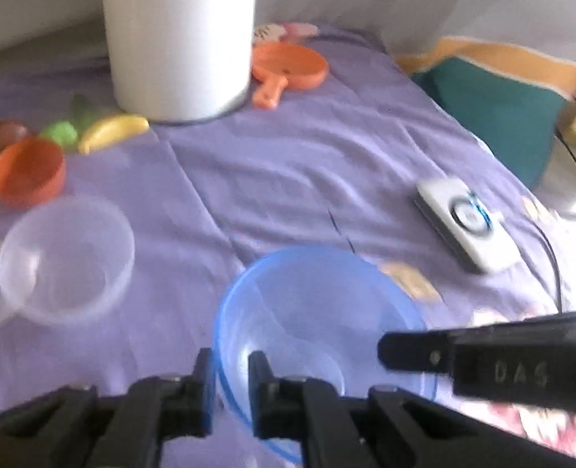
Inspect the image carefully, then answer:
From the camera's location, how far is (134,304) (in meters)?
0.26

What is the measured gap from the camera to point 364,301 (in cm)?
18.8

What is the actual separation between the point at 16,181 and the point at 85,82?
6.72 inches

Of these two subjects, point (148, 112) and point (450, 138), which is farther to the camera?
point (450, 138)

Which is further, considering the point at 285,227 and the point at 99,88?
the point at 99,88

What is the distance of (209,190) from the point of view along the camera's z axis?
1.077ft

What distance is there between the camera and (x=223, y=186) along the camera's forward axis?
0.33 meters

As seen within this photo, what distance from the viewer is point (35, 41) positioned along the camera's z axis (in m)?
0.36

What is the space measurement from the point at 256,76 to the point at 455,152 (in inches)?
9.21

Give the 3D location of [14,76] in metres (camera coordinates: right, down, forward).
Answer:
(-0.309, -0.192, 0.377)

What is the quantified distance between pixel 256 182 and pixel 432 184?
15.7 centimetres

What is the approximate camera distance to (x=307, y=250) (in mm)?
185

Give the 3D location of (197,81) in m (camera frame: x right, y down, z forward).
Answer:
(-0.080, -0.142, 0.355)

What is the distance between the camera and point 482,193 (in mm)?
389

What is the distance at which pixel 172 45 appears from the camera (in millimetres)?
323

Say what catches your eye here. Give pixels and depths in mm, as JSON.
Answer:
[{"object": "white jug", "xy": [177, 10], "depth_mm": 299}, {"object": "blue bowl", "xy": [310, 304], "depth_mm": 188}]

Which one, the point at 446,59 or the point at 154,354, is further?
the point at 446,59

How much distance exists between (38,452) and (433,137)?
0.45 meters
